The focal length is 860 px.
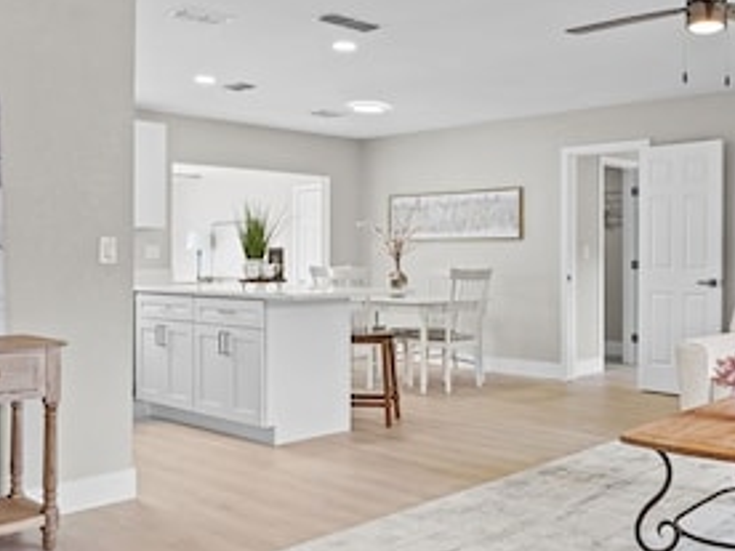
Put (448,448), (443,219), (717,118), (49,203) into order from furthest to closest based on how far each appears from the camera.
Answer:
1. (443,219)
2. (717,118)
3. (448,448)
4. (49,203)

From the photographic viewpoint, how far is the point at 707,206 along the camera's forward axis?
6.44m

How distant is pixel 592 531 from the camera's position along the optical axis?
3436 millimetres

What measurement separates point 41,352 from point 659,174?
5.02m

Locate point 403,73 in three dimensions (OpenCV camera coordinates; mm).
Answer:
(272, -1424, 6007)

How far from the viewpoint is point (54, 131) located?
389 cm

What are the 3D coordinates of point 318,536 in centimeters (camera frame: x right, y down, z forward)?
(-18, 105, 354)

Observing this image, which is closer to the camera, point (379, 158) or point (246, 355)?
point (246, 355)

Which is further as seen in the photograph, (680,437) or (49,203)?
(49,203)

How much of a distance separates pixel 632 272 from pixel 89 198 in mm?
6509

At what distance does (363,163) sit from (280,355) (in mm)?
4536

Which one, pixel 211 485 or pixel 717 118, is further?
pixel 717 118

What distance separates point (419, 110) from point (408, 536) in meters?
4.76

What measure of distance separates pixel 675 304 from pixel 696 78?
1828mm

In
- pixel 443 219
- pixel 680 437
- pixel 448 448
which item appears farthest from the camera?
pixel 443 219

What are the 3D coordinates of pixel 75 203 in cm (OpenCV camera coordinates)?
(-125, -32, 395)

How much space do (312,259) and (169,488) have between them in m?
5.45

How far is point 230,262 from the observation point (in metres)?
11.0

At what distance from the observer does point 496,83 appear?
20.8 ft

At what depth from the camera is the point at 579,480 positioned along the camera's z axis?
4204 millimetres

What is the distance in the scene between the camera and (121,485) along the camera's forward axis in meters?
4.12

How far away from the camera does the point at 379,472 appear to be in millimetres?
4501

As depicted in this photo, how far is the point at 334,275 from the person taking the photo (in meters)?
8.01
